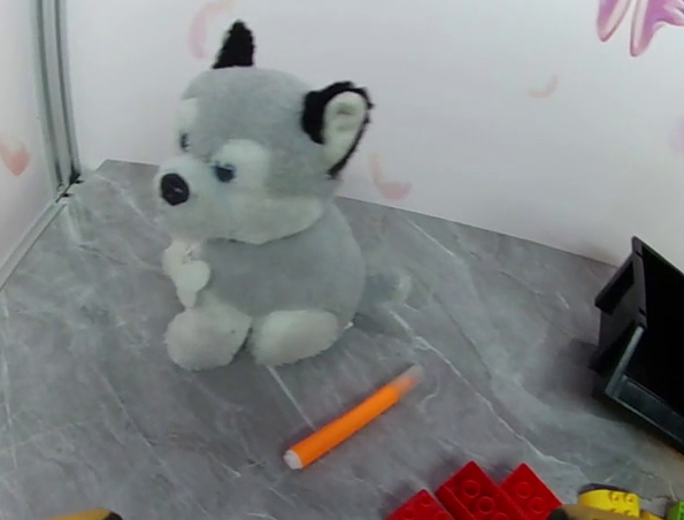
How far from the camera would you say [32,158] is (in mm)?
490

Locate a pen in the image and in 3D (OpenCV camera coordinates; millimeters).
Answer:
(352, 421), at (7, 114, 331)

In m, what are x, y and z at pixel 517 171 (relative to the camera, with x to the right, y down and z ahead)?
(0.196, -0.101, 0.510)

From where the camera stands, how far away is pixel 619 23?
0.382 metres

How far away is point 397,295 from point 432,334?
0.165 ft

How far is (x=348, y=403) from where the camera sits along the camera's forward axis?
357mm

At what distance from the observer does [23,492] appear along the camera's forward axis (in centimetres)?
24.6

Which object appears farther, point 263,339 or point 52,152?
point 52,152

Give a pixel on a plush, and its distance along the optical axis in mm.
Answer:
[260,230], 278 mm

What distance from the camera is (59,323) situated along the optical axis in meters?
0.360

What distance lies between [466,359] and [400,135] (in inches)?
9.56

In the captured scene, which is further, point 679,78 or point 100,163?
point 100,163

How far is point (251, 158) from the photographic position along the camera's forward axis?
245 millimetres

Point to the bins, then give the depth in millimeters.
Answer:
(665,339), 408 millimeters

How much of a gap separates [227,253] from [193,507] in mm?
167

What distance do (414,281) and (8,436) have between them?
389 millimetres

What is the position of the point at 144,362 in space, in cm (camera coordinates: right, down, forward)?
(-15.5, 7.8, 35.1)

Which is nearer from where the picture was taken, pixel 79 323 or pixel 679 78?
pixel 79 323

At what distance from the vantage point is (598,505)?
0.963 feet

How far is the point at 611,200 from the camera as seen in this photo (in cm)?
51.0
